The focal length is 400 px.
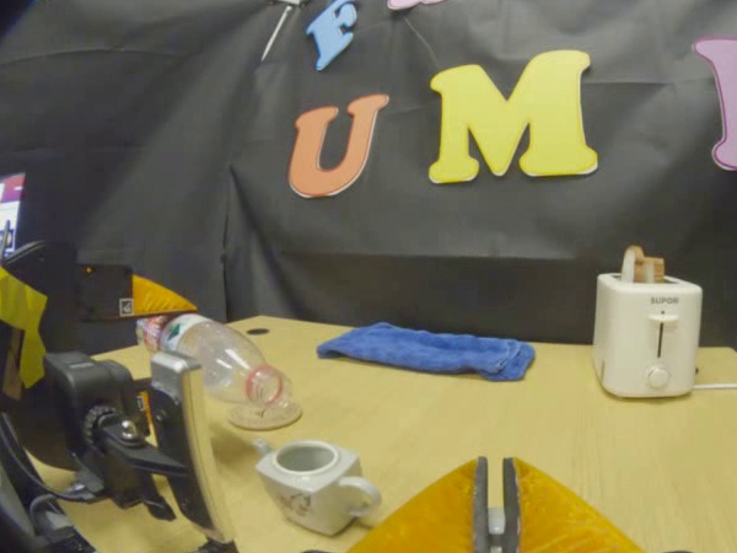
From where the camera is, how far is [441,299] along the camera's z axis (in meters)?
0.78

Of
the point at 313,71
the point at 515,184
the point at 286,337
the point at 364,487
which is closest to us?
the point at 364,487

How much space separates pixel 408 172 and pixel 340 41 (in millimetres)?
621

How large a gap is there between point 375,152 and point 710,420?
0.87m

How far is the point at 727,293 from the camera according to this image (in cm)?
44.5

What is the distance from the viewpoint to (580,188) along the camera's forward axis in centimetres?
59.4

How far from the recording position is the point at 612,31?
520 millimetres

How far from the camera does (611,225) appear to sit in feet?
1.84

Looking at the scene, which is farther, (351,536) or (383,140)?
(383,140)

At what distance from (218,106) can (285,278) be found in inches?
29.23

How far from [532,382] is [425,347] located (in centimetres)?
20.9

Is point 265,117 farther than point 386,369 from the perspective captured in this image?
Yes

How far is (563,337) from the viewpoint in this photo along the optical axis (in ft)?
2.11

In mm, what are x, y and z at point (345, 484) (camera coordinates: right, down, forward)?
(-26, 151, 226)

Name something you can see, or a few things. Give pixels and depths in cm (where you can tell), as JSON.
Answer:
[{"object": "bottle", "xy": [221, 354]}, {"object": "teapot", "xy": [312, 483], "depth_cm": 22.0}, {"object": "blue cloth", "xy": [431, 350], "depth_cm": 63.7}, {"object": "white toaster", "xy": [649, 336], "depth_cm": 36.6}, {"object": "table", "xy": [694, 477], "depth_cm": 20.0}]

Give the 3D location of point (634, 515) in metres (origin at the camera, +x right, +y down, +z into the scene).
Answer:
(0.173, 0.201, 0.183)

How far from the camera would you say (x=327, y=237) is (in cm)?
95.9

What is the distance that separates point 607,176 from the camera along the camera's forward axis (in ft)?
1.83
